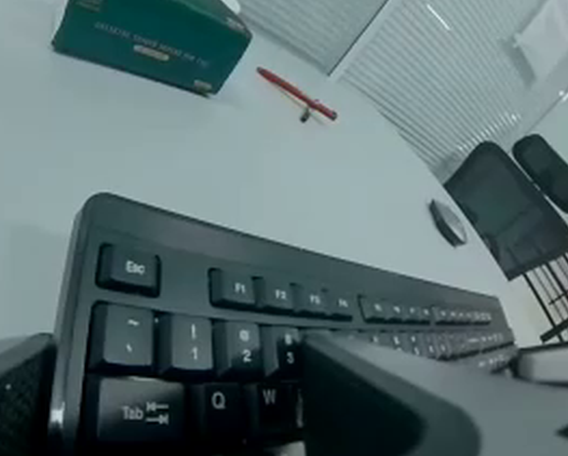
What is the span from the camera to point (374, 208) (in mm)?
384

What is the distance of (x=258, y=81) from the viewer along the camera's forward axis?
430mm

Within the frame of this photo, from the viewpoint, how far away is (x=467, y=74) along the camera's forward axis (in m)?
1.02

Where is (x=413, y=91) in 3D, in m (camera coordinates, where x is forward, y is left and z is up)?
(1.015, -0.433, 0.418)

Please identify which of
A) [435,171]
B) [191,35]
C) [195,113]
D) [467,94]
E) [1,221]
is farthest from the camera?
[435,171]

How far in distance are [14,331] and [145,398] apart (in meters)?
0.05

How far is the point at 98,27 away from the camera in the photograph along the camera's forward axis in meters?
0.18

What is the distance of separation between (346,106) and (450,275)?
41.8cm

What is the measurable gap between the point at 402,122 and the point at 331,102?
0.59 meters

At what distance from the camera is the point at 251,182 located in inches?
9.67

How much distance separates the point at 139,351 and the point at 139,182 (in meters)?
0.11

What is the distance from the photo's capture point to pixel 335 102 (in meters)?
0.65

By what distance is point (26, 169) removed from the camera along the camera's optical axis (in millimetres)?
120

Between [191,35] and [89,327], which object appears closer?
[89,327]

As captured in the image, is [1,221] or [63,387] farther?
[1,221]

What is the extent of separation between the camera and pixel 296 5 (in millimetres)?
692

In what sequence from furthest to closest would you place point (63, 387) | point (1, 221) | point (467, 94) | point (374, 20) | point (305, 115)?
1. point (467, 94)
2. point (374, 20)
3. point (305, 115)
4. point (1, 221)
5. point (63, 387)

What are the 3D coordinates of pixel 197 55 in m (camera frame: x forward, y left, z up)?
(0.242, 0.066, 0.145)

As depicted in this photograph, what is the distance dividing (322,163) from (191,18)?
21.1cm

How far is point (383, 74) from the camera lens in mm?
930

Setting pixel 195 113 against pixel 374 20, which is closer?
pixel 195 113

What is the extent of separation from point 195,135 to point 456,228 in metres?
0.44

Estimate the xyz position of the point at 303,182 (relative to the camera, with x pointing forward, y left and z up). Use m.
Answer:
(0.304, -0.018, 0.041)
